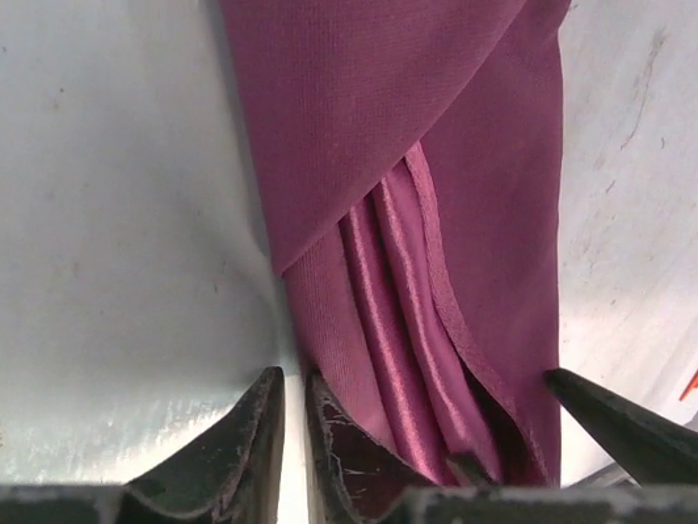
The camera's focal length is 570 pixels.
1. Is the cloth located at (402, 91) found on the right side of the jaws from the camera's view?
Yes.
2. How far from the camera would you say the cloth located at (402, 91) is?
0.11 meters.
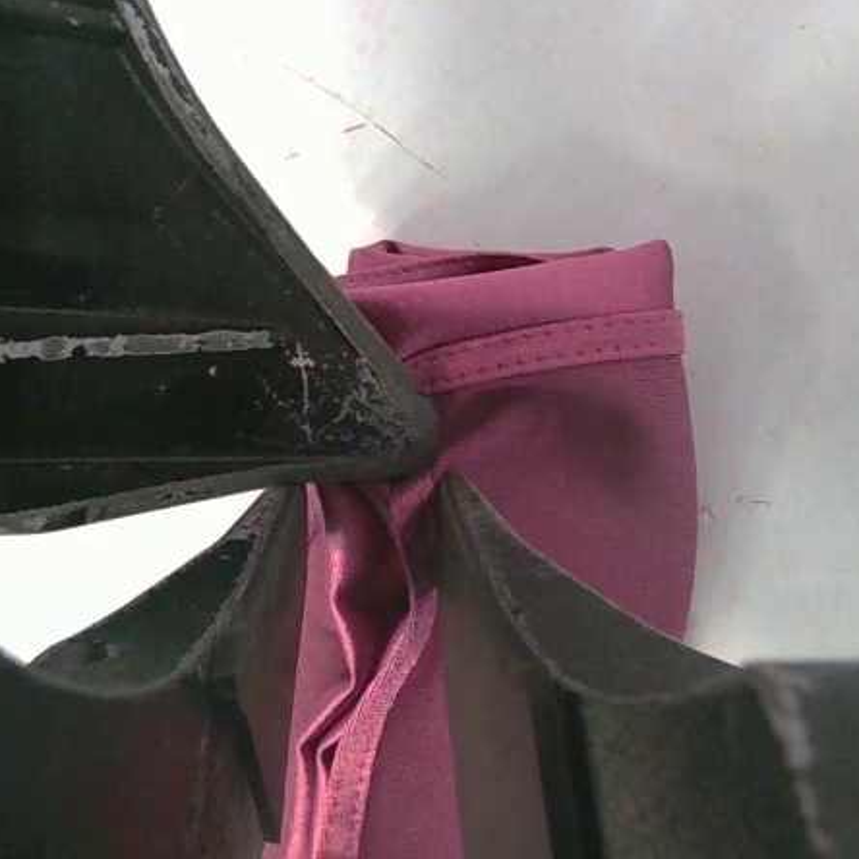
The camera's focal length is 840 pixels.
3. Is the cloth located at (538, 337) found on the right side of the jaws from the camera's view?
Yes.
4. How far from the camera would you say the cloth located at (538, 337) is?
0.14 meters.
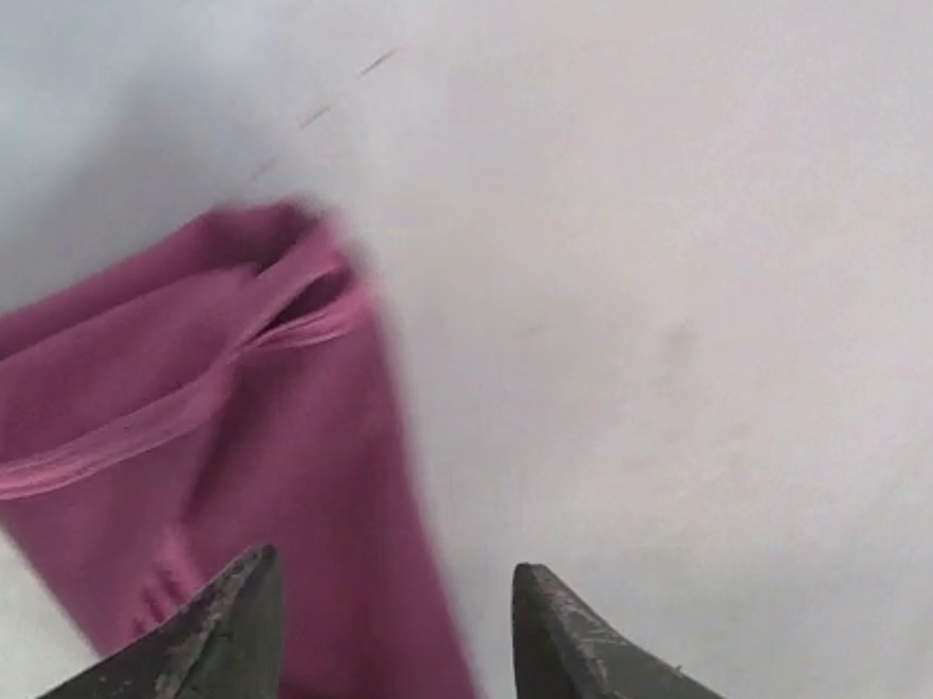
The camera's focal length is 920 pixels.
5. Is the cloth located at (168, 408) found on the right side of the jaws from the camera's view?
No.
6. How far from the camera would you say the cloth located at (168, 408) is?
0.18 meters.
